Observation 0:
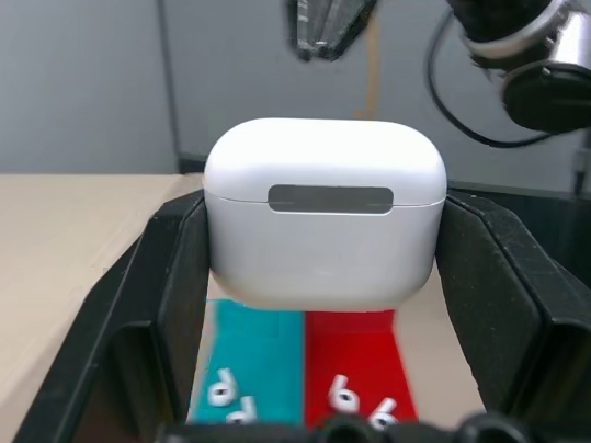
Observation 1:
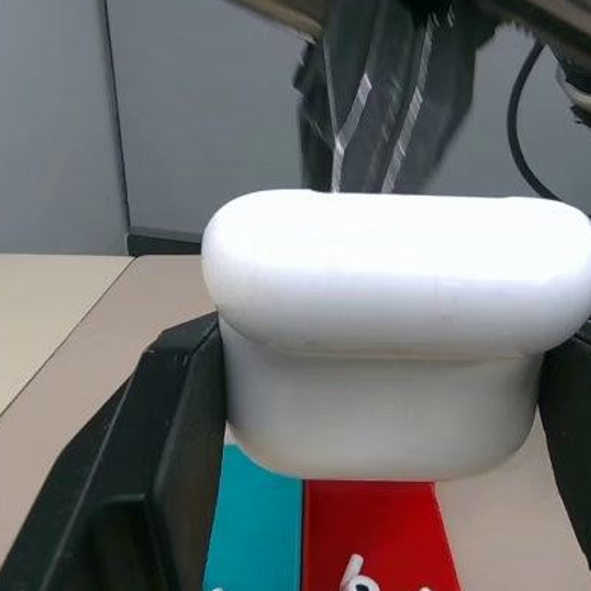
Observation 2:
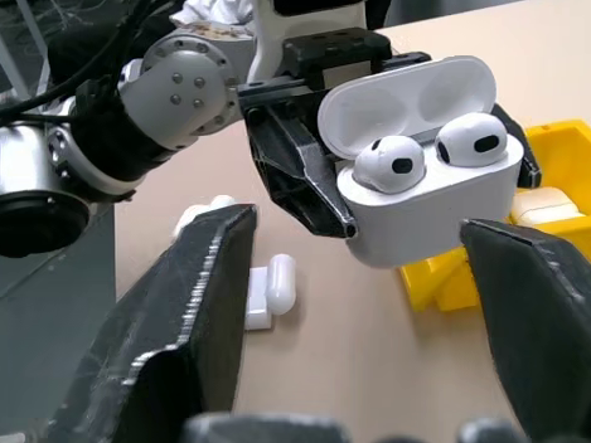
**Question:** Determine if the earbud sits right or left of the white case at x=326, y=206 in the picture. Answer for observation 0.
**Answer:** left

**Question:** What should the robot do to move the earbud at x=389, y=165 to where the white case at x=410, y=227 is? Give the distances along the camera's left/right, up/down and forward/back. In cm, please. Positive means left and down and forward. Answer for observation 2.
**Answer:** (-0.7, 1.6, 0.9)

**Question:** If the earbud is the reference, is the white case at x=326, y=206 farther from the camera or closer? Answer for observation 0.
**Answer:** closer

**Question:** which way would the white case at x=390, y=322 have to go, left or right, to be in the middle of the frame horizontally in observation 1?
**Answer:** left

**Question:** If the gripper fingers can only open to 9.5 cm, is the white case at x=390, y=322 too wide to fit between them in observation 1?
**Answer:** No

